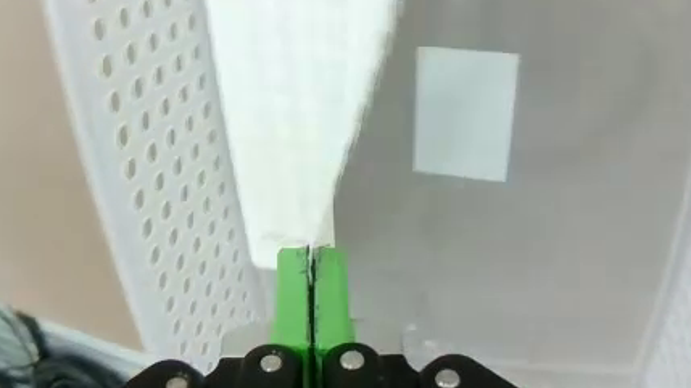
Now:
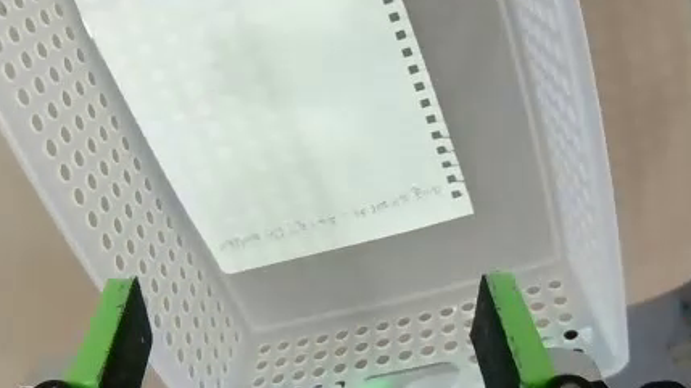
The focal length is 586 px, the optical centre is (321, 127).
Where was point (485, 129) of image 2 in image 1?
[628, 212]
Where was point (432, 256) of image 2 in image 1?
[506, 325]
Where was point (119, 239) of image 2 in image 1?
[159, 197]
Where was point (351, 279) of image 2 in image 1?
[407, 317]
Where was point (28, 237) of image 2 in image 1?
[57, 142]
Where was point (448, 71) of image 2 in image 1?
[618, 133]
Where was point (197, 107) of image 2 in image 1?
[305, 67]
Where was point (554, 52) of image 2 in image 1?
out of view
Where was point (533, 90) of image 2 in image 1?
out of view
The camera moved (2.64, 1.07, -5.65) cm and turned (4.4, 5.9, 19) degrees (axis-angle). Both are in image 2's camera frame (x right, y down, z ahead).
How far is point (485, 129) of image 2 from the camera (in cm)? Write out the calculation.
Match in image 1: (628, 212)
Lens distortion: too large to triangulate
Depth by eye ~ 26.8 cm
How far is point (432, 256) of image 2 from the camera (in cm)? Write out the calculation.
Match in image 1: (506, 325)
Lens distortion: too large to triangulate
Depth by eye ~ 30.2 cm
